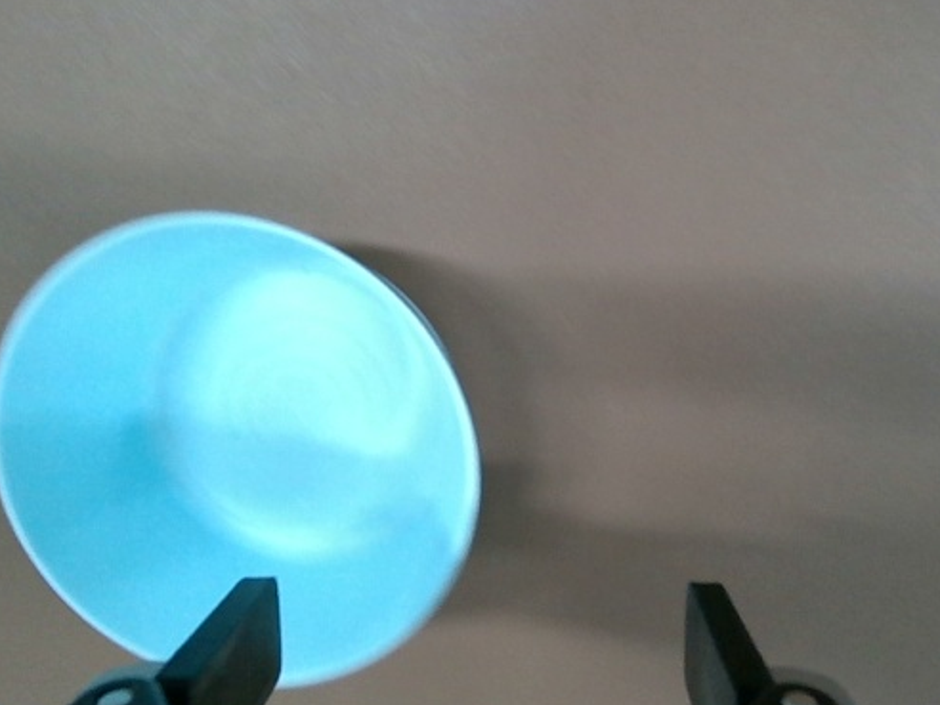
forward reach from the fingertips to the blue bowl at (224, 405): 5.2 cm.
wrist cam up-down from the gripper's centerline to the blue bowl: Up 3.3 cm.
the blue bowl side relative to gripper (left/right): Left.
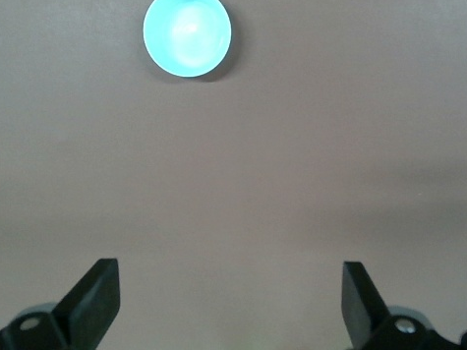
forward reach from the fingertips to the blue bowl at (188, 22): 40.3 cm.
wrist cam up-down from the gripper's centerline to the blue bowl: Up 17.1 cm.
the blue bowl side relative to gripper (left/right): Left.
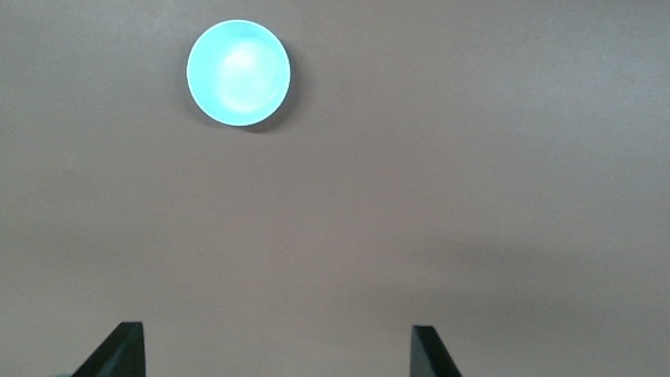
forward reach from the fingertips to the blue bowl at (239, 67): 41.1 cm.
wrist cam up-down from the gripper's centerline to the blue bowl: Up 13.8 cm.
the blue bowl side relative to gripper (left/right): Left.
